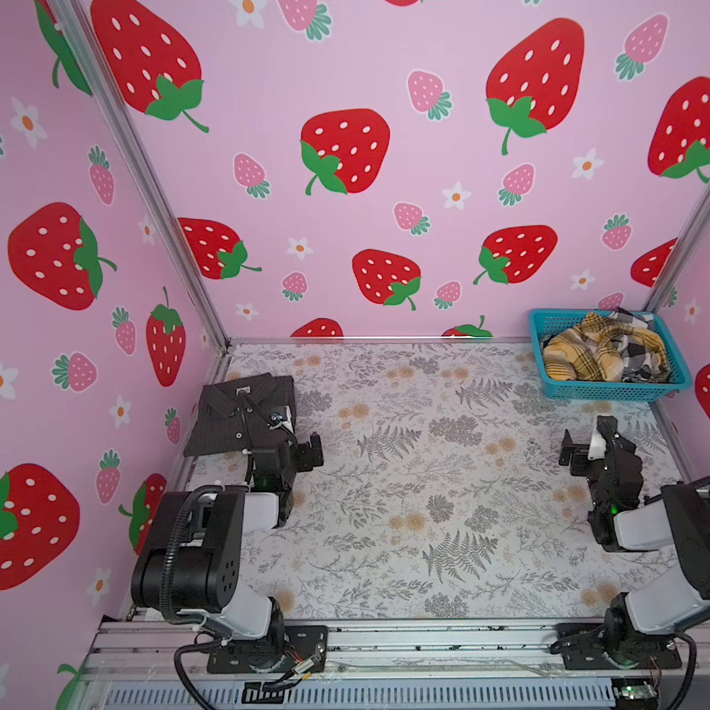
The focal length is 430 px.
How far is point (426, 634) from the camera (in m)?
0.776
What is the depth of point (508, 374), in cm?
116.3
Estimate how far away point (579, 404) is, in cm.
109.7
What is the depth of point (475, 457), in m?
1.000
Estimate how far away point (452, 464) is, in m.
0.987
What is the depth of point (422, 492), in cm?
94.7
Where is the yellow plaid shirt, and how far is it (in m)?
(585, 352), 1.056 m
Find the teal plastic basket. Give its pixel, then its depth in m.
(559, 390), 1.055 m
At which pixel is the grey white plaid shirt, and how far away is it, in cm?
(639, 364), 101.5 cm
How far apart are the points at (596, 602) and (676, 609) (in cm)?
27.3
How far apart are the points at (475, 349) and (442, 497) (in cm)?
45.9
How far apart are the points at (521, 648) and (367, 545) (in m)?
0.334
